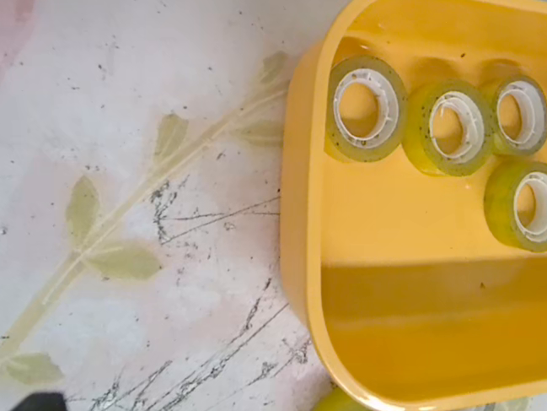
Using depth, how far is the tub at [500, 5] from the point at [78, 320]? Roughly is fine.

About 22 cm.

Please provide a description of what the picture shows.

The picture shows a yellow container holding several rolls of yellowish-green tape, resting on a worn, pale surface decorated with a leafy stem.

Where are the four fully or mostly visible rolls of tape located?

Inside the yellow container

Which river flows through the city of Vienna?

The Danube flows through Vienna.

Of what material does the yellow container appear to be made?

It appears to be made of plastic.

